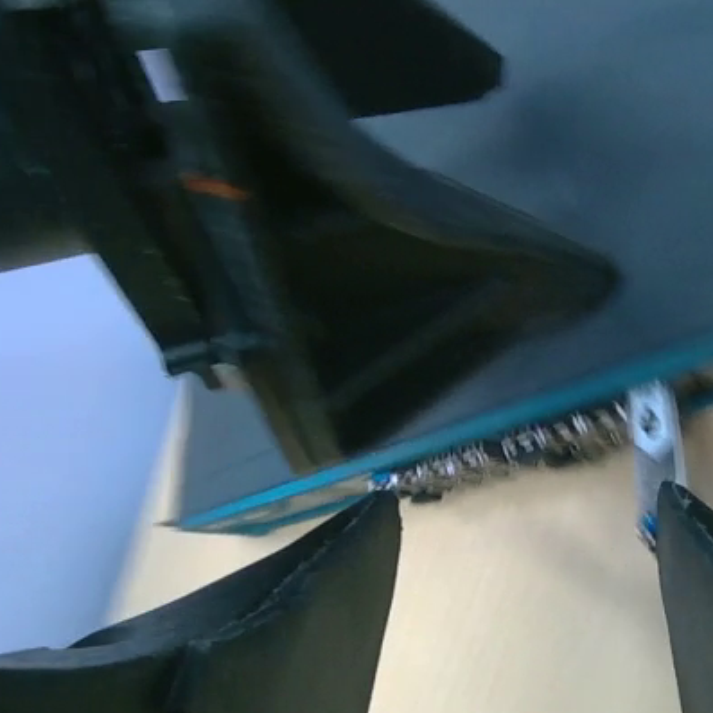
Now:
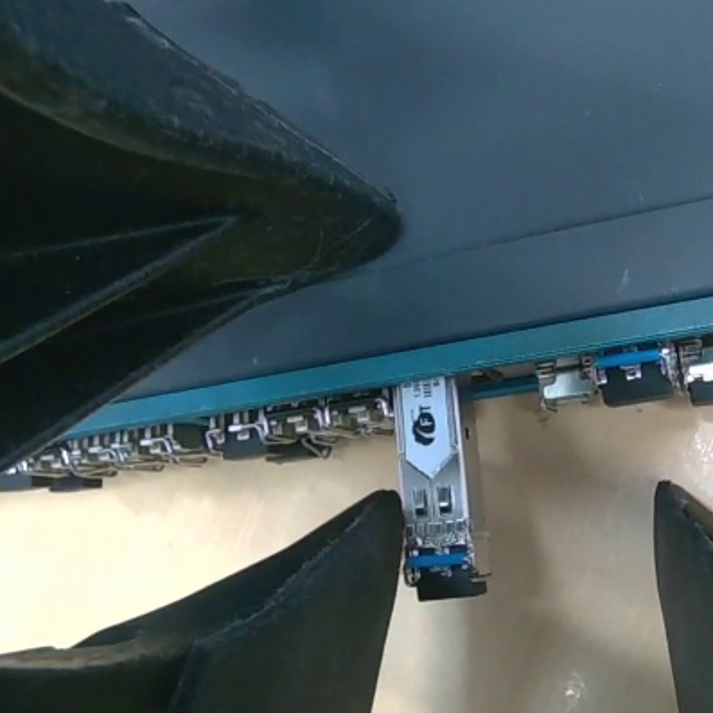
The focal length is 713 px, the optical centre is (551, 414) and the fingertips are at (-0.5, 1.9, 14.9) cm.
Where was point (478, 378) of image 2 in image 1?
[694, 385]
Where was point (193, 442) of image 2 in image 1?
[496, 456]
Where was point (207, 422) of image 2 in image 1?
[503, 437]
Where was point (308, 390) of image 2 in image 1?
[564, 402]
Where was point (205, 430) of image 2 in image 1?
[502, 444]
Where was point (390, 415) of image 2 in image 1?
[626, 417]
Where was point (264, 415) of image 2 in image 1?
[540, 428]
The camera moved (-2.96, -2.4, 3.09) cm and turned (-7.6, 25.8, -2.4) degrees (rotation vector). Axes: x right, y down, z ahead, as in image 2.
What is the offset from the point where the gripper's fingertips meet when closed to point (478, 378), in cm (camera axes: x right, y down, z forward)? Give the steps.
In image 1: (694, 385)
Lens distortion: small
Without the rotation = (694, 385) rotated by (7.6, -25.8, 2.4) degrees = (370, 286)
Shift in x = 370 - 478 = -108 px
Pixels from centre = 370 - 551 = -181 px
Depth = (focal length × move right - pixels from centre × move ahead) / shift = (713 × (-2.96) - (-181) × 3.09) / (-108) = (-2110.48 - (-559.29)) / (-108) = -1551.19 / (-108) = 14.4 cm
Right of the camera = (x - centre x) × depth / focal length = (478 - 551) × 14.4 / 713 = -1.5 cm
Down from the camera = (y - centre y) × depth / focal length = (378 - 414) × 14.4 / 713 = -0.7 cm
From the fingertips = (right, down, depth) - fingertips = (-1.5, -0.7, 14.4) - (-0.5, 1.9, 14.9) = (-1.0, -2.6, -0.5) cm
Between the fingers? no
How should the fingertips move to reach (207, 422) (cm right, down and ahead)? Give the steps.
In image 1: (503, 437)
Lens distortion: small
Without the rotation = (503, 437) rotated by (7.6, -25.8, 2.4) degrees = (144, 327)
Shift in y = 327 - 422 = -95 px
Pixels from centre = 327 - 414 = -87 px
Depth = (focal length × move down - pixels from centre × move ahead) / shift = (713 × (-2.4) - (-87) × 3.09) / (-95) = (-1711.2 - (-268.83)) / (-95) = -1442.37 / (-95) = 15.2 cm
Right of the camera = (x - centre x) × depth / focal length = (207 - 551) × 15.2 / 713 = -7.3 cm
Down from the camera = (y - centre y) × depth / focal length = (422 - 414) × 15.2 / 713 = 0.2 cm
From the fingertips = (right, down, depth) - fingertips = (-7.3, 0.2, 15.2) - (-0.5, 1.9, 14.9) = (-6.8, -1.7, 0.3) cm
Between the fingers? no
